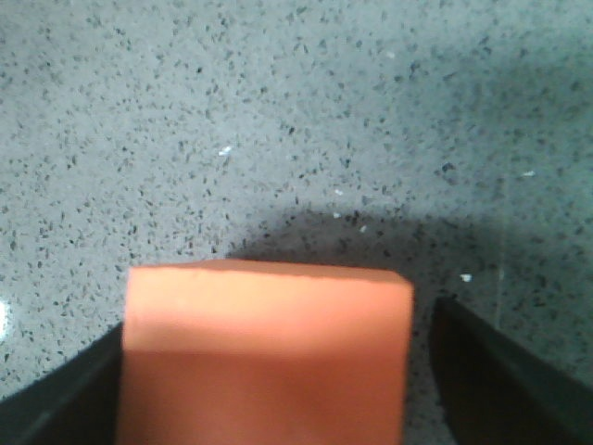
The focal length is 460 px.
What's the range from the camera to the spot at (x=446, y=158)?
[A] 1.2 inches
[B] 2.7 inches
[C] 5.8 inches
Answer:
C
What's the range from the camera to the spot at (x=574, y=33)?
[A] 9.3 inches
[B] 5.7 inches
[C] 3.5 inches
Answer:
B
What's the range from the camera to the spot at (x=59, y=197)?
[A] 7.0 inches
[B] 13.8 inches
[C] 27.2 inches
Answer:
A
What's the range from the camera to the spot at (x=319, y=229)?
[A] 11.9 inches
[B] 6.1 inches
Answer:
B
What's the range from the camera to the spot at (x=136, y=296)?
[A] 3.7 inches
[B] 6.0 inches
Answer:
A
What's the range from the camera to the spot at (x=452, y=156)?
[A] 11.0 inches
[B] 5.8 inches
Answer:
B
